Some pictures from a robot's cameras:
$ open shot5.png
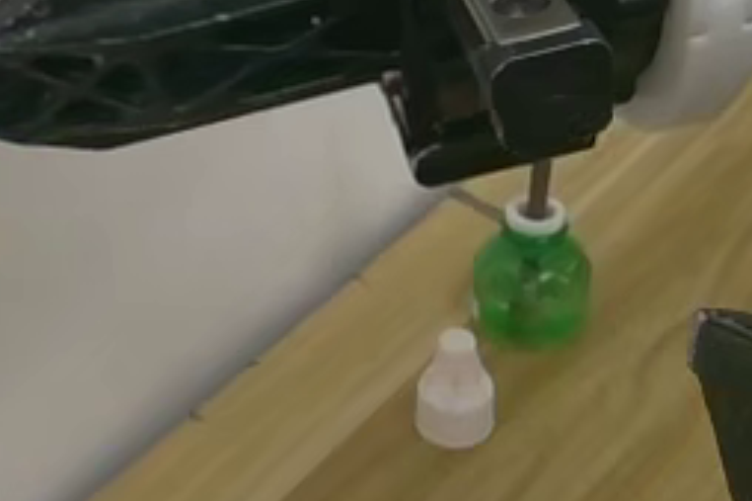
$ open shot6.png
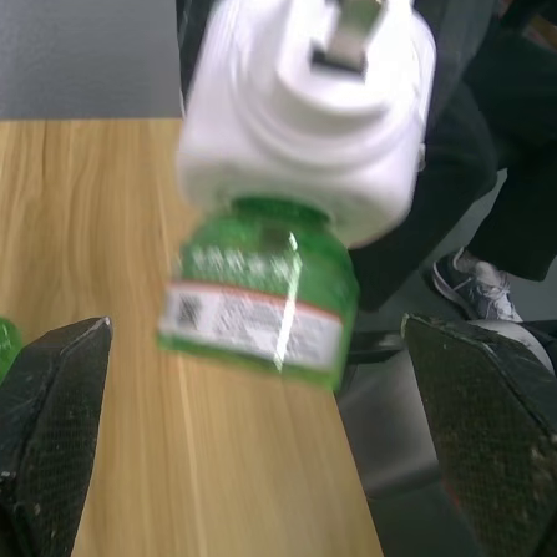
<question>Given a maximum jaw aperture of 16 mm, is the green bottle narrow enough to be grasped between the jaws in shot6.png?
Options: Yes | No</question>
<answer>No</answer>
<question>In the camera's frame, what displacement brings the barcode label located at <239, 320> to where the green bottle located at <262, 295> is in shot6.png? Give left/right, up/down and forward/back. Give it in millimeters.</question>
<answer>right: 4 mm, up: 5 mm, forward: 0 mm</answer>
